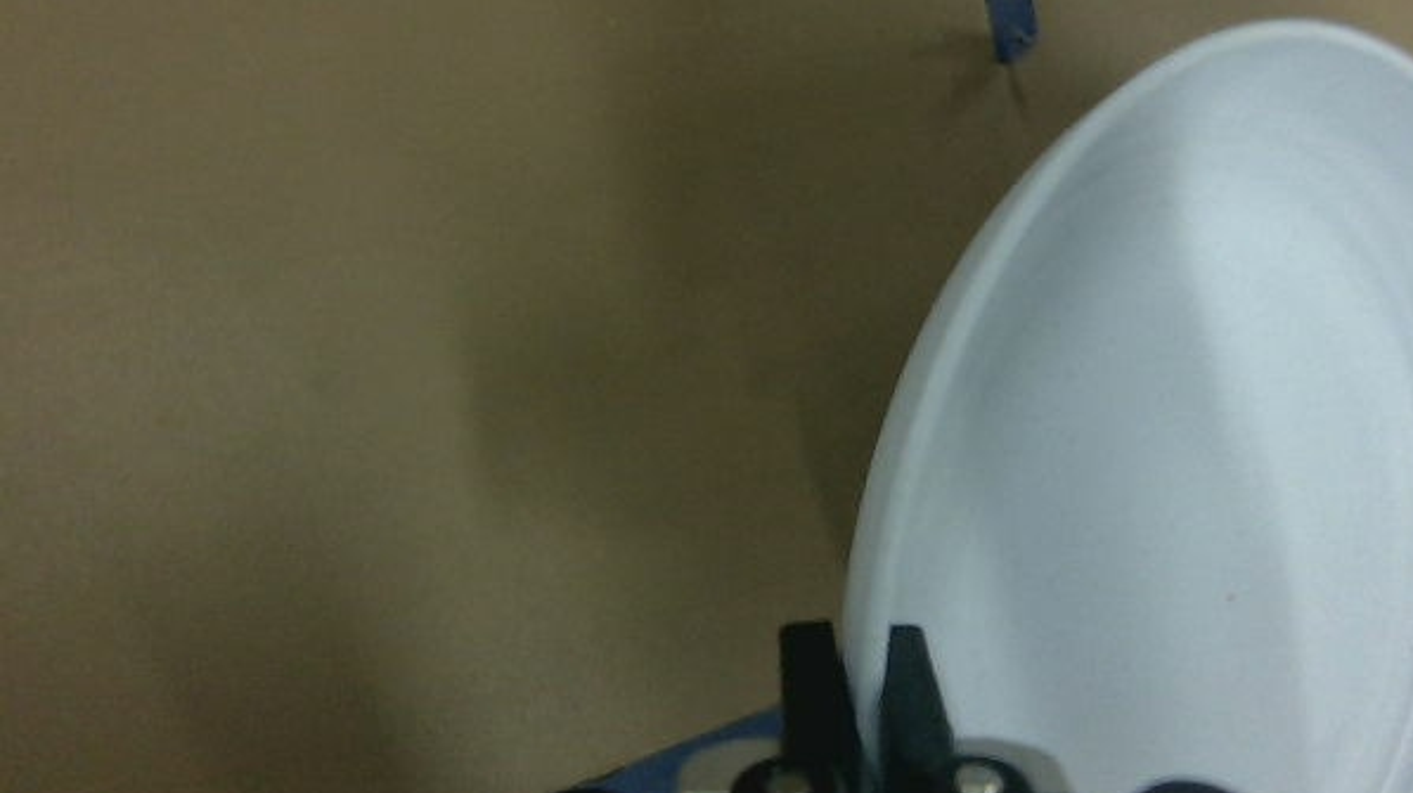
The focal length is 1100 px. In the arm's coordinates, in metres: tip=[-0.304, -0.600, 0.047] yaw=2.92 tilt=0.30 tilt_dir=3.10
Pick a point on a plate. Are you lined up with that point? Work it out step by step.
Plate: pixel (1191, 510)
Going straight down, the gripper lands at: (751, 587)
Offset right in the image ≈ 0.088 m
Offset up in the image ≈ 0.012 m
Image right, in the arm's axes = (cos(yaw), sin(yaw)) = (cos(2.92), sin(2.92)) = (-0.976, 0.220)
Image up, in the arm's axes = (-sin(yaw), cos(yaw)) = (-0.220, -0.976)
Move = offset right × image right + offset up × image up = 0.088 × (-0.976, 0.220) + 0.012 × (-0.220, -0.976) = (-0.089, 0.008) m
New position = tip + move = (-0.304, -0.600) + (-0.089, 0.008) = (-0.393, -0.592) m
Length of the move = √((-0.089)² + 0.008²) = 0.089 m
Lined up (within 0.02 m)? 0.089 ≥ 0.02, so no
